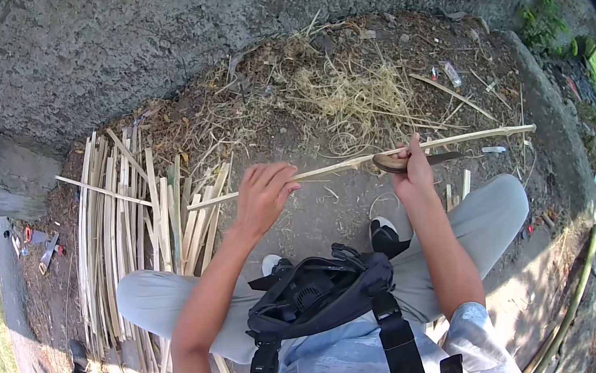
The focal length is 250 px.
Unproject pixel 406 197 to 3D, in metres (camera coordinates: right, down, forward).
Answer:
(0.176, 0.017, 0.366)

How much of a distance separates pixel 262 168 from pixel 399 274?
32.7 centimetres

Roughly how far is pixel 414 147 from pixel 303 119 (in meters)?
0.536

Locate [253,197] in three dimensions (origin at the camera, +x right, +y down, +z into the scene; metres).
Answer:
(-0.072, 0.018, 0.393)

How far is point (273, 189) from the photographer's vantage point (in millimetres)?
395

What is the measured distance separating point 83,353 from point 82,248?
698 millimetres

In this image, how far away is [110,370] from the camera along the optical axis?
2.444 ft

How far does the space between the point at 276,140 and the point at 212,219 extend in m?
0.381

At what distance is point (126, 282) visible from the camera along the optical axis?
349 mm

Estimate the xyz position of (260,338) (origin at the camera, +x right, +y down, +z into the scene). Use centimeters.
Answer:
(-4.3, 19.8, 27.1)

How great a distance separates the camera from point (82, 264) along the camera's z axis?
32.59 inches

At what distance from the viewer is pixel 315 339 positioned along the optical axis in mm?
384

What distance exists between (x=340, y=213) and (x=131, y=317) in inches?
27.06

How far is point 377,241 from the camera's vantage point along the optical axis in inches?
29.27

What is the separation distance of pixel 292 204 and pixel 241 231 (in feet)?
1.514

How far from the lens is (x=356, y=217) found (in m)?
0.815

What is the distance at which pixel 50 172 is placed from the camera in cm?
87.0

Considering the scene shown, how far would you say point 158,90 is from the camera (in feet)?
3.134
